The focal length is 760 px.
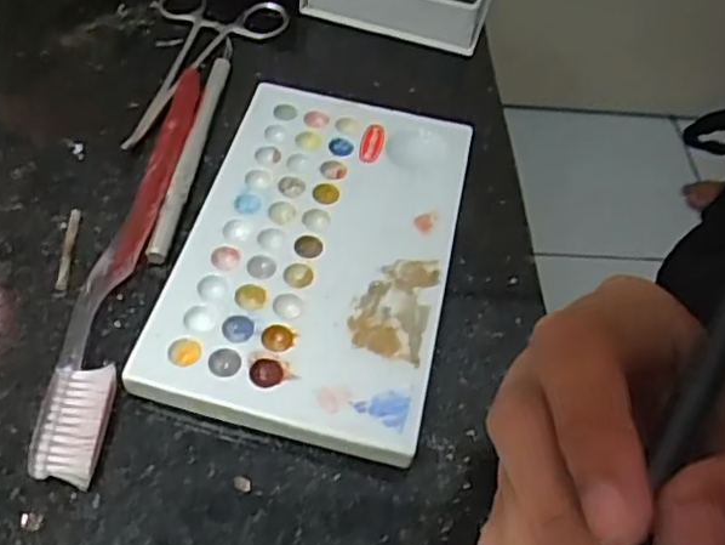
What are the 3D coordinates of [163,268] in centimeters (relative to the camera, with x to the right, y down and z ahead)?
(-7.3, -0.1, 27.5)

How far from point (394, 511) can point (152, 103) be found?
0.200 m

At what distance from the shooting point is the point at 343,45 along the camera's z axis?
37.0 centimetres

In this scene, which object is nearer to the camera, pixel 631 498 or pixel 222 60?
pixel 631 498

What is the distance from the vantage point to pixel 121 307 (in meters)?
0.261

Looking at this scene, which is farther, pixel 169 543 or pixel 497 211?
pixel 497 211

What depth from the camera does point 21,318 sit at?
252 mm

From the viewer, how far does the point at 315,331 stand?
0.827 feet

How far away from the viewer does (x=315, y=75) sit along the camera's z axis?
13.86 inches

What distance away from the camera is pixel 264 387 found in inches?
9.32

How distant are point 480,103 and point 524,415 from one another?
0.705 ft

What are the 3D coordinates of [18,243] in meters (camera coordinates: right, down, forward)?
(-0.127, -0.011, 0.273)

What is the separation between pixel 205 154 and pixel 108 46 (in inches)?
3.52

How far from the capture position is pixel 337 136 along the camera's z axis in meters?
0.313

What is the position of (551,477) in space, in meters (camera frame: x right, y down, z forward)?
(0.039, 0.042, 0.160)

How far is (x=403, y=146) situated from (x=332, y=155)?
0.030m

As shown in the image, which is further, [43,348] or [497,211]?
[497,211]

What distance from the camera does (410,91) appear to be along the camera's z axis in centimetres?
35.3

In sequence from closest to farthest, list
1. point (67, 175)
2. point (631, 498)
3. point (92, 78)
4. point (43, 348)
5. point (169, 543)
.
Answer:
1. point (631, 498)
2. point (169, 543)
3. point (43, 348)
4. point (67, 175)
5. point (92, 78)

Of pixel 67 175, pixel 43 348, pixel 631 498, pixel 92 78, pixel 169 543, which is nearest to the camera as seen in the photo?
pixel 631 498

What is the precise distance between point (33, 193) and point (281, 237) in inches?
3.99

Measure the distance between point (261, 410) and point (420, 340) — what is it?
2.28 inches

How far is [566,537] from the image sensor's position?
0.155 metres
